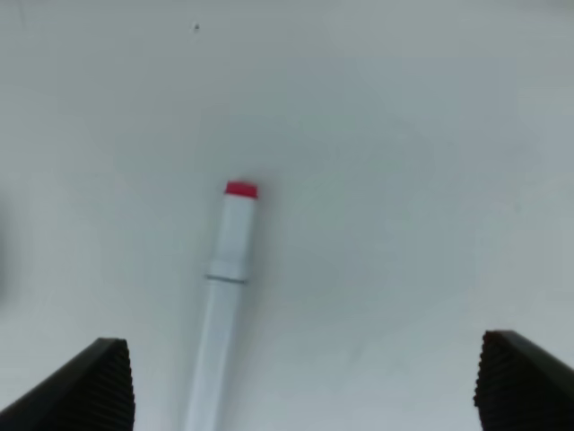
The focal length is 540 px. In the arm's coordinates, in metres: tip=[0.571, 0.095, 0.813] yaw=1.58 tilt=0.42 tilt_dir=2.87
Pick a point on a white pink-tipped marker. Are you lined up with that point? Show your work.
White pink-tipped marker: pixel (229, 286)
Going straight down, the gripper lands at: (272, 296)
Gap right in the picture ≈ -0.017 m
Gap up in the picture ≈ 0.005 m
Picture right, in the arm's axes = (cos(yaw), sin(yaw)) = (cos(1.58), sin(1.58)) = (-0.009, 1.000)
Picture up, in the arm's axes = (-sin(yaw), cos(yaw)) = (-1.000, -0.009)
Move = gap right × picture right + gap up × picture up = -0.017 × (-0.009, 1.000) + 0.005 × (-1.000, -0.009) = (-0.005, -0.017) m
Goal = tip + move = (0.571, 0.095) + (-0.005, -0.017) = (0.566, 0.078) m
Length of the move = √((-0.005)² + (-0.017)²) = 0.018 m
Lined up (within 0.02 m)? 0.018 < 0.02, so yes
